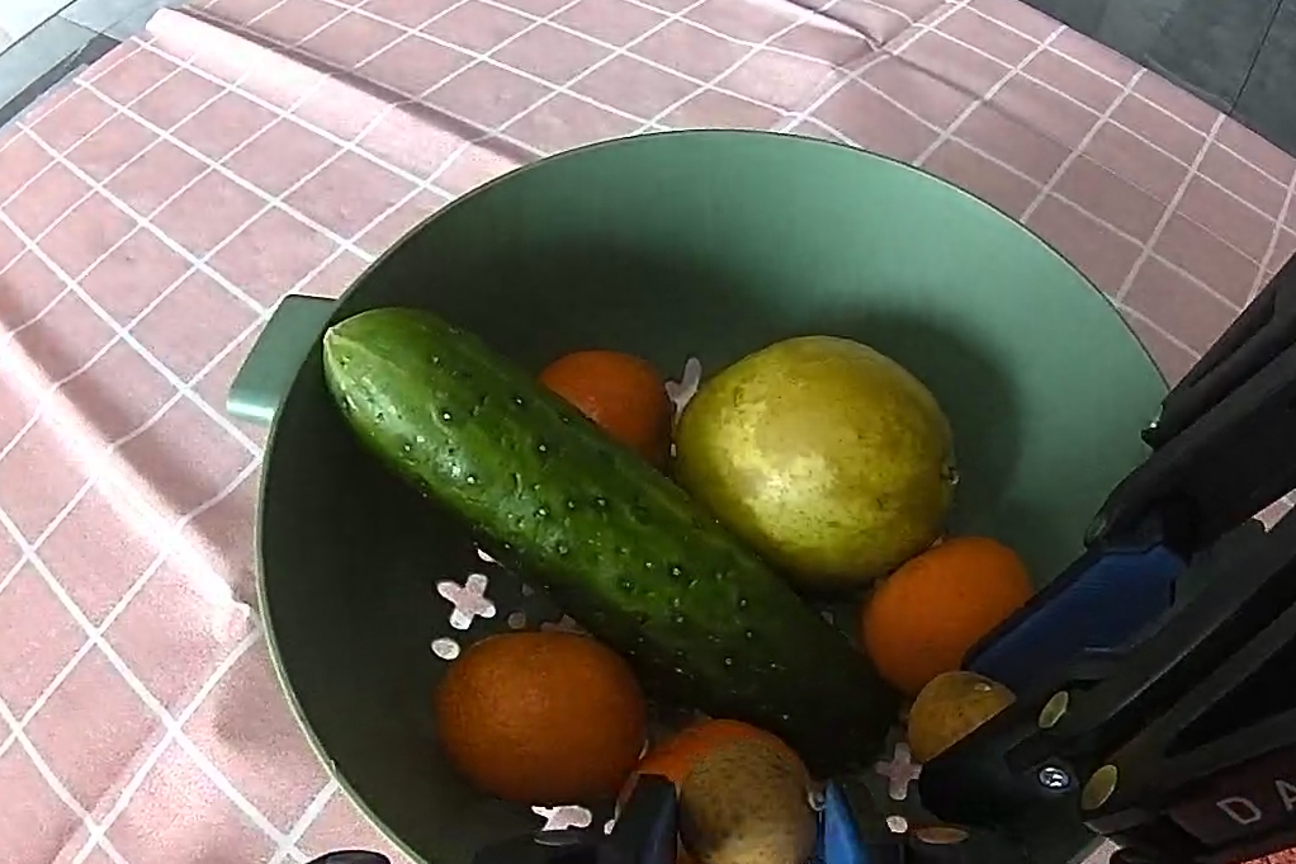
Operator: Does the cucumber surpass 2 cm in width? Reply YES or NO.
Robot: YES
